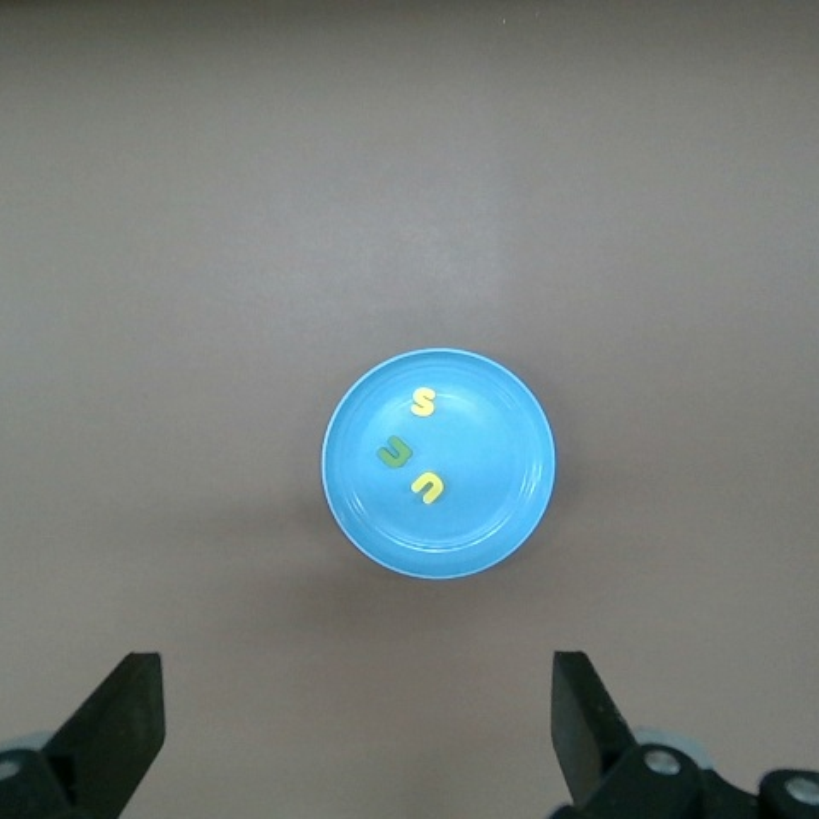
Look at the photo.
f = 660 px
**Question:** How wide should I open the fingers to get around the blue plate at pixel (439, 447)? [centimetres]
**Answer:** around 19.6 cm

